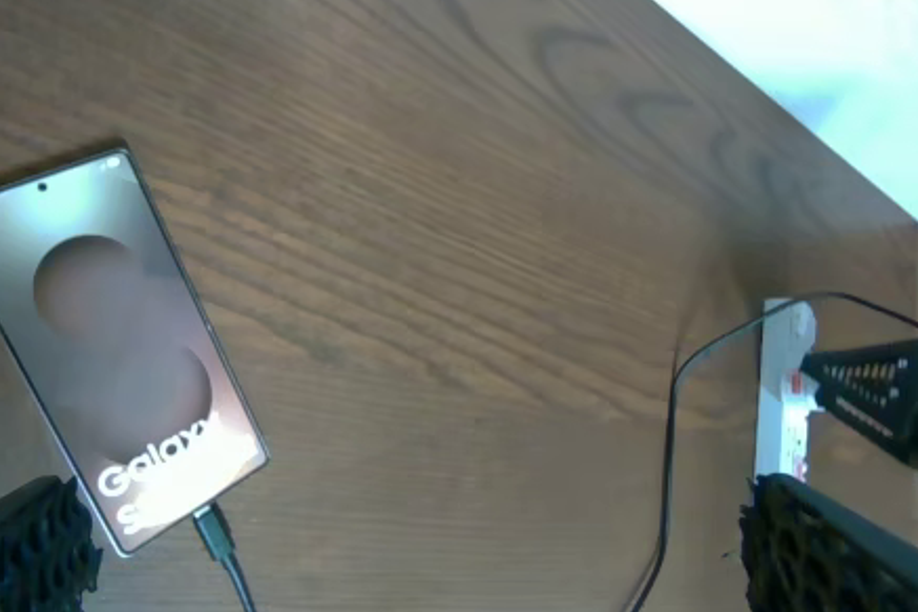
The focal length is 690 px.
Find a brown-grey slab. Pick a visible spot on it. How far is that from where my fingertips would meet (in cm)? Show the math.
Where the fingertips would meet: at (406, 518), depth ≈ 9.5 cm
Brown-grey slab: at (103, 348), depth ≈ 29.2 cm
Ahead = object depth - fingertip depth = 29.2 - 9.5 = 19.7 cm
Right of the fingertips ≈ -13.2 cm
Down from the fingertips ≈ -0.3 cm
Straight-line distance = sqrt(ahead^2 + right^2 + down^2) = sqrt(19.7^2 + (-13.2)^2 + (-0.3)^2) = 23.7 cm
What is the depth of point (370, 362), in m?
0.386
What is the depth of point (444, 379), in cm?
41.8
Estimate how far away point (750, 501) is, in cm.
61.7
